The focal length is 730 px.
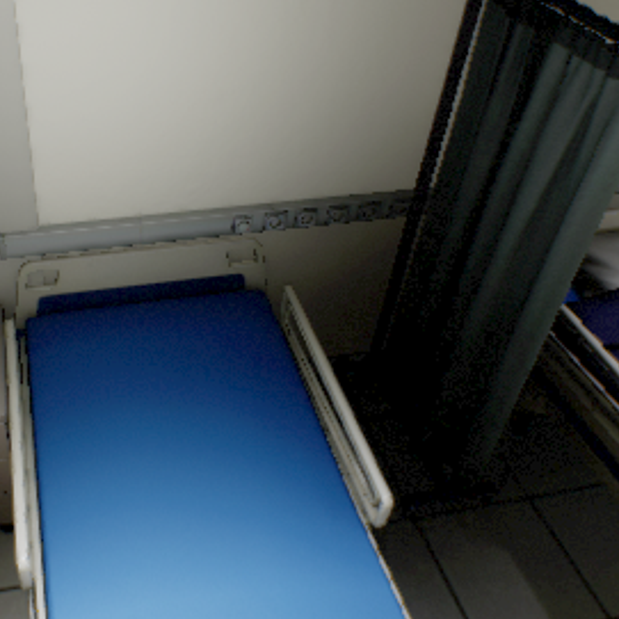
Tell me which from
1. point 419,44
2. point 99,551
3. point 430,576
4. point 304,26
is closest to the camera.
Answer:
point 99,551

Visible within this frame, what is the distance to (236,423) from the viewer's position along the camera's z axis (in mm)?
2501

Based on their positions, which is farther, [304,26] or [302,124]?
[302,124]

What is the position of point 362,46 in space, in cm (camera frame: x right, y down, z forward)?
(16, -89, 249)

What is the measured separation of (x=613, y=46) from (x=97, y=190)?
1592 mm

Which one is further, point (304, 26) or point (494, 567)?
point (494, 567)

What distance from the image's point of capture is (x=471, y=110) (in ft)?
8.41

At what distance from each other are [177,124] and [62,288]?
78 centimetres

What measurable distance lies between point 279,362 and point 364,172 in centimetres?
79

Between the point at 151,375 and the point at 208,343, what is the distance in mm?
261

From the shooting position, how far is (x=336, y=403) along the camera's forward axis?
2.49 metres

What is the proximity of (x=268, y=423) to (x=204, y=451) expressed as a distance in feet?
0.81

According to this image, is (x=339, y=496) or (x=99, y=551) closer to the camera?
(x=99, y=551)

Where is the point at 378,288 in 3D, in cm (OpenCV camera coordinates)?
(27, -10, 333)

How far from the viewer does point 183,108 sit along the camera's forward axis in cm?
239

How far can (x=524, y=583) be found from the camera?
2965 millimetres

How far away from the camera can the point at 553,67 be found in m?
2.17

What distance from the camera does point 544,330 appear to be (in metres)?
2.44

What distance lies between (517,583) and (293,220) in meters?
1.56

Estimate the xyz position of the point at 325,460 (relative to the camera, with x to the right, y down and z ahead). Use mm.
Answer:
(29, 484, 2480)

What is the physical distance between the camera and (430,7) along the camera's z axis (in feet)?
8.17

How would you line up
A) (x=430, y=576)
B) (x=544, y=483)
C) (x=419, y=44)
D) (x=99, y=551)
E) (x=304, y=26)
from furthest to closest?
1. (x=544, y=483)
2. (x=430, y=576)
3. (x=419, y=44)
4. (x=304, y=26)
5. (x=99, y=551)

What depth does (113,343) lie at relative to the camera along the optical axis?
8.60 ft
